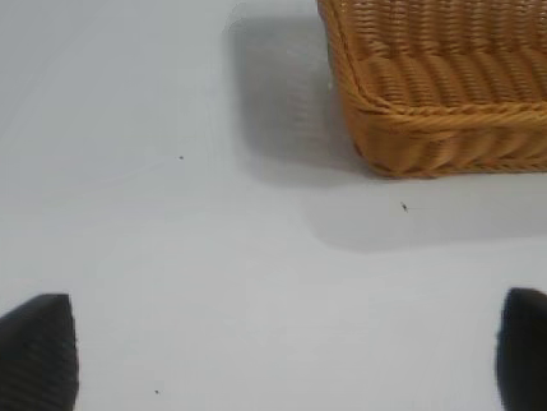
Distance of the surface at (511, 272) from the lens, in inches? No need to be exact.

Around 17 inches.

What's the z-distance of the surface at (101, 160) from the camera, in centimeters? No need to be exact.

I'd say 48 centimeters.

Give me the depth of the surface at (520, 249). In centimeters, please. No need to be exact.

About 44 centimeters.

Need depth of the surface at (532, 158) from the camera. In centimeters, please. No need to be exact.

Looks like 47 centimeters.

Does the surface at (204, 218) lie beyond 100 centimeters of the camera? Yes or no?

No.

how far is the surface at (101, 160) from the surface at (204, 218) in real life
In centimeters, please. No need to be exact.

I get 9 centimeters.

